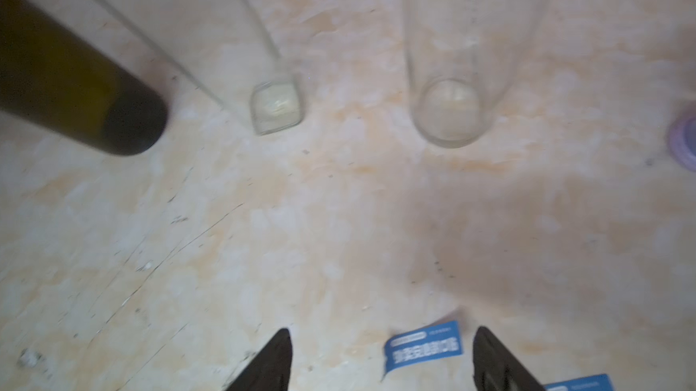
### does the blue label fall within 7.8 cm of gripper tips
1. No 2. Yes
1

